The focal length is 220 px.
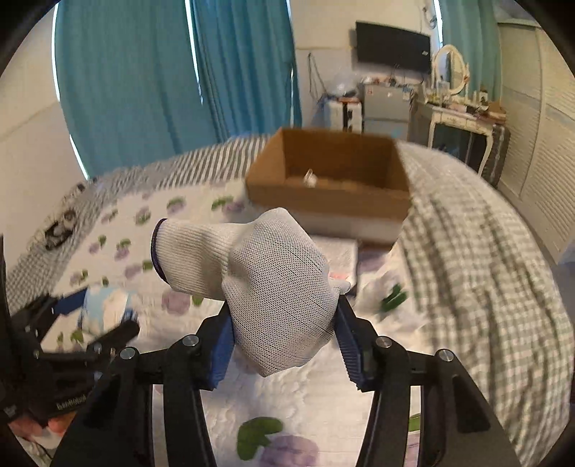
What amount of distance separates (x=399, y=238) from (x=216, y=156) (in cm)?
53.6

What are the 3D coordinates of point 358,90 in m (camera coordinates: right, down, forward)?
(0.569, -1.200, 1.393)

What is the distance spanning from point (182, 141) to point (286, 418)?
1.844 m

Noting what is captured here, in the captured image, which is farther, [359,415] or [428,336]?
[428,336]

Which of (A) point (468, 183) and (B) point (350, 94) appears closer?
(A) point (468, 183)

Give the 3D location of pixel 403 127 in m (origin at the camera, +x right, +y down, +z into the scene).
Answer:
(0.974, -0.951, 1.488)

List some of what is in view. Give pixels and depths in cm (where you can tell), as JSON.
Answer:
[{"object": "glove", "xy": [266, 287], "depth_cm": 10.2}, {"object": "box", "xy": [331, 180]}]

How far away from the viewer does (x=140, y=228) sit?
0.429 meters

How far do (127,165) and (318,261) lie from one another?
4.469ft

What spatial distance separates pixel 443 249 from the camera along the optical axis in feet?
0.933

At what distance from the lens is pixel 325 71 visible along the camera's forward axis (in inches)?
60.35

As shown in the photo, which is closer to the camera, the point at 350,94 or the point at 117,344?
the point at 117,344

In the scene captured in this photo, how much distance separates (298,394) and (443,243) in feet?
1.001

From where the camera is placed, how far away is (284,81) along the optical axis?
5.532 feet

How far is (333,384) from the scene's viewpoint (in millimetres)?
189

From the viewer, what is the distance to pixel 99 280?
12.98 inches

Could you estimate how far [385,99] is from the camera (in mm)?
1349

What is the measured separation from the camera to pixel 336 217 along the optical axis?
293 millimetres
